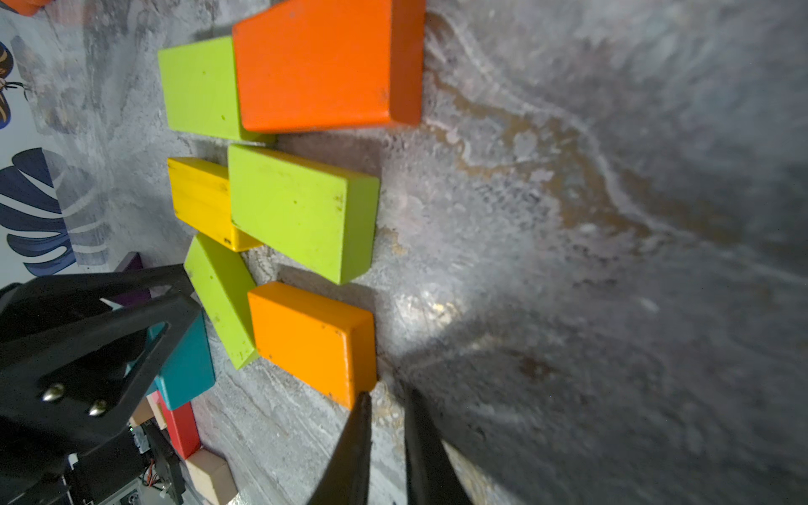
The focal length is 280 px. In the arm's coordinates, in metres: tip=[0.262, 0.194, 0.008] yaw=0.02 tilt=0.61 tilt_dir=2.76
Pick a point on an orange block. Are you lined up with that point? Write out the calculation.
Orange block: pixel (313, 341)
Spot straight below the gripper: (399, 400)
Offset right in the picture ≈ -0.025 m
Offset up in the picture ≈ 0.020 m
Picture right, in the arm's axes = (cos(yaw), sin(yaw)) = (cos(0.02), sin(0.02)) = (1.000, 0.020)
Picture up, in the arm's axes = (-sin(yaw), cos(yaw)) = (-0.020, 1.000)
Move = offset right * picture right + offset up * picture up = -0.025 * (1.000, 0.020) + 0.020 * (-0.020, 1.000) = (-0.025, 0.019) m
Goal = tip + move = (0.262, 0.194) + (-0.025, 0.019) = (0.237, 0.213) m
Distance to move = sqrt((-0.025)^2 + 0.019^2) = 0.031 m
Lined up (within 0.02 m)? 0.031 >= 0.02, so no
